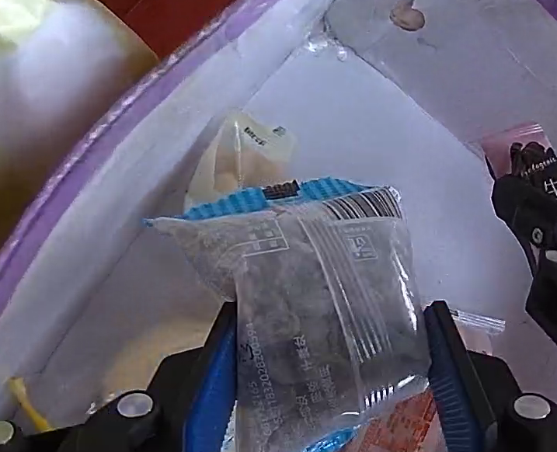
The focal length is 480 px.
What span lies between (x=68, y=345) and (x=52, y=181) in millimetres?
123

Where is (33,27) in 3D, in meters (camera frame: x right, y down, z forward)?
(-0.061, -0.046, 0.098)

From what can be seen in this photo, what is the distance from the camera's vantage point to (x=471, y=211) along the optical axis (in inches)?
10.08

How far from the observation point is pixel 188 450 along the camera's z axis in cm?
7.4

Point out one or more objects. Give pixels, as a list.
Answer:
- clear snack packet (318,303)

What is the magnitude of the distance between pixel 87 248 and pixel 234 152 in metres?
0.070

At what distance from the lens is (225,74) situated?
0.152 m

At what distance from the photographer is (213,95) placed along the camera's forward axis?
162 mm

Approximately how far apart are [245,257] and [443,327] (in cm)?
5.0

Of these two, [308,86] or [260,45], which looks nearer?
[260,45]

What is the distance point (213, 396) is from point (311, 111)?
17.9 cm

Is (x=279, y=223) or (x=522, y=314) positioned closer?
(x=279, y=223)

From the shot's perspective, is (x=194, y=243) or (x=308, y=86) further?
(x=308, y=86)

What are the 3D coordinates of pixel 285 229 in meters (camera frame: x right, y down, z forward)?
(0.002, 0.001, 0.120)

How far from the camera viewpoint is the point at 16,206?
0.503ft

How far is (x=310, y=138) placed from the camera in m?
0.239

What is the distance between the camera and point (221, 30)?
0.117 metres

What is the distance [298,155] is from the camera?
0.237 metres
